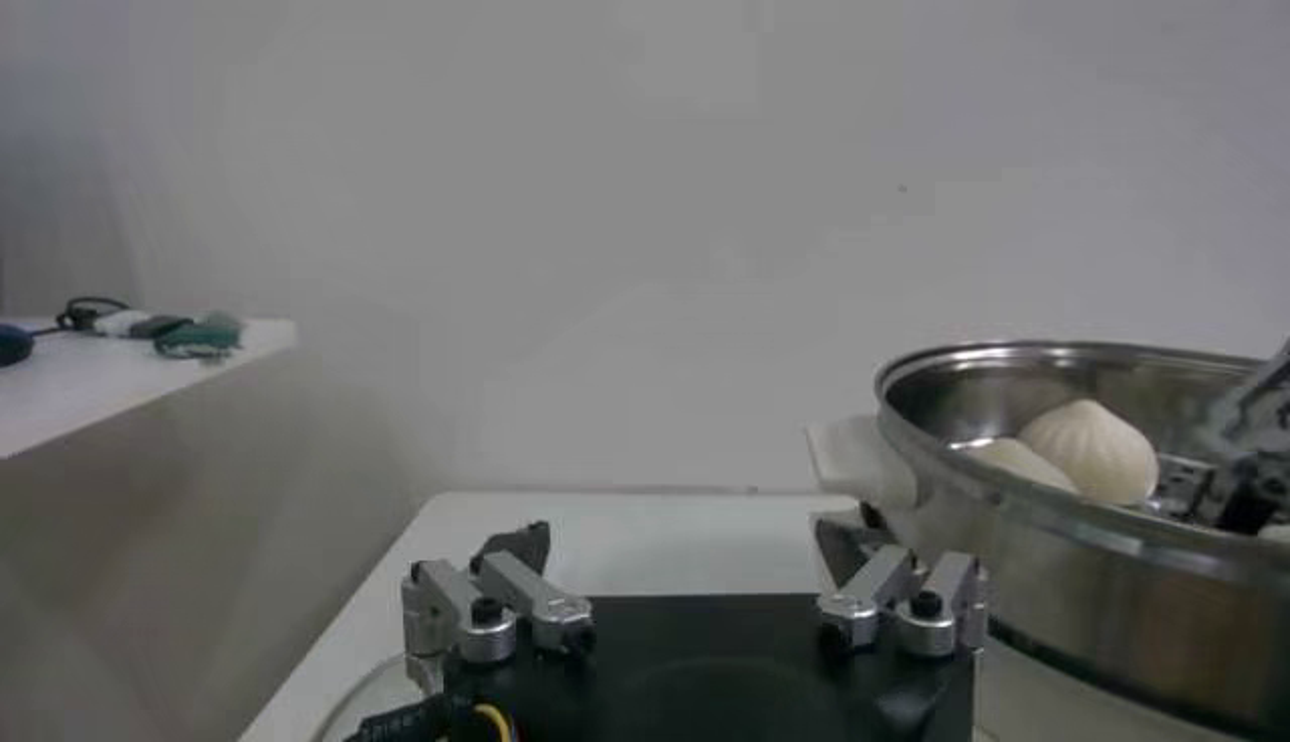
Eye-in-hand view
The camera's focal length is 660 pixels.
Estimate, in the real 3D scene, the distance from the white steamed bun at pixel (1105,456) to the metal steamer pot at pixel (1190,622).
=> 182 millimeters
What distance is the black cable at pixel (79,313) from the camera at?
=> 567 millimeters
